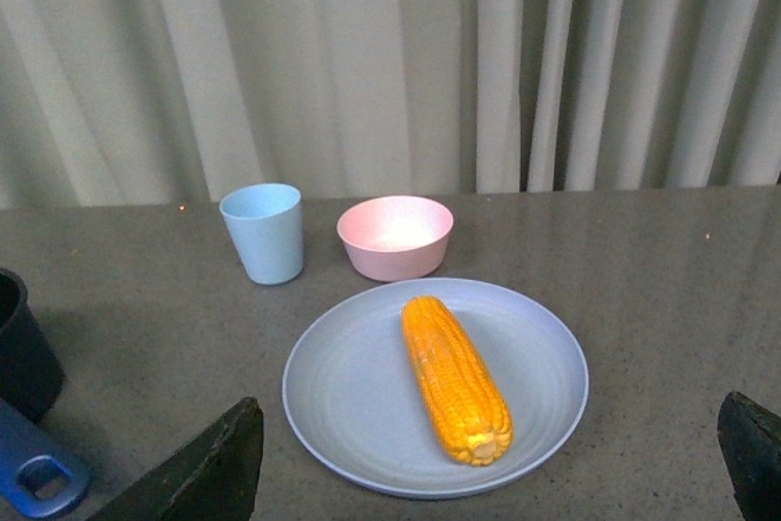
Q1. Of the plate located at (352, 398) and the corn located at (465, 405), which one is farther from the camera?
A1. plate

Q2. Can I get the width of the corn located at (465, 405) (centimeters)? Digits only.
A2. 4.8

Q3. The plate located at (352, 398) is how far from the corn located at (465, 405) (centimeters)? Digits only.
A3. 10.5

